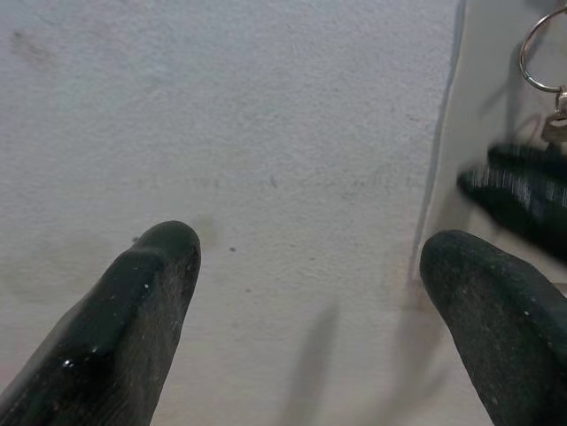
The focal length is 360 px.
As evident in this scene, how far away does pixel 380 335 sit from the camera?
10.66 inches

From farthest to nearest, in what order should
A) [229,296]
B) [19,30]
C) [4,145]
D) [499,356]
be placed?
1. [229,296]
2. [4,145]
3. [19,30]
4. [499,356]

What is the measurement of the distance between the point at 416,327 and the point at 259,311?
0.389ft

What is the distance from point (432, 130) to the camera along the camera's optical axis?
0.203m

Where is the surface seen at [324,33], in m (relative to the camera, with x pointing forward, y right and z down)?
(0.180, 0.019, -0.090)

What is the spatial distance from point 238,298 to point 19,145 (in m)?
0.159

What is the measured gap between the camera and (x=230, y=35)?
0.585 feet

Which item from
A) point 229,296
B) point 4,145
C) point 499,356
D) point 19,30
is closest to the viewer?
point 499,356

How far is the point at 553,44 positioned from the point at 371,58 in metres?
0.093

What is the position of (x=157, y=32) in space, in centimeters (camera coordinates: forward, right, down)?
(17.7, -6.5, -8.9)

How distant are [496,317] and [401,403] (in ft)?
0.914

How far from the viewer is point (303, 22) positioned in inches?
6.98

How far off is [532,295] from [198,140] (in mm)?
174

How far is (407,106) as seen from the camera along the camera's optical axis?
0.646 ft

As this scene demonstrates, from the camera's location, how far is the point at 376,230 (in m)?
0.229

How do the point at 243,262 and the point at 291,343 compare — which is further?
the point at 291,343

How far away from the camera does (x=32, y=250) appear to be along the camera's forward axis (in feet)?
0.750

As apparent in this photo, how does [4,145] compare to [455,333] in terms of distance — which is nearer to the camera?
[455,333]

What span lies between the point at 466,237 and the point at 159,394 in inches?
3.23

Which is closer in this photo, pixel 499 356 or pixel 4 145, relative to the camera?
pixel 499 356

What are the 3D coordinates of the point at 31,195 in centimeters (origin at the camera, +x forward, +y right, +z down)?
(21.2, -15.3, -1.0)

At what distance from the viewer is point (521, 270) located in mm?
73

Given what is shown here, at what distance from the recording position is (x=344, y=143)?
0.204 meters
